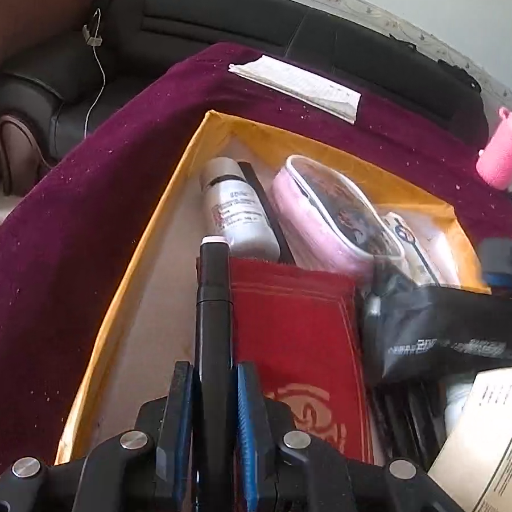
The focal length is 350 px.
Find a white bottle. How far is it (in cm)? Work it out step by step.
Position in the image: (238, 208)
Opposite edges: (206, 226), (261, 203)
Size in the image = √((261 - 206)² + (226 - 203)²) = 60 px
True size ≈ 3.2 cm
Depth = focal length · true size / size in the image = 350 · 3.2 / 60 = 18.7 cm
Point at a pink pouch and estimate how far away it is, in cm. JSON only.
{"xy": [329, 214], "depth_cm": 19.1}
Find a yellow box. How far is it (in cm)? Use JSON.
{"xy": [119, 299], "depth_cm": 11.6}
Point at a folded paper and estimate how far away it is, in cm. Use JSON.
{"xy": [295, 86], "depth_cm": 43.4}
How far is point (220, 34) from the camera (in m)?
1.115
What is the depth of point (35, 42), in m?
0.932
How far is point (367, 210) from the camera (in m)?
0.217
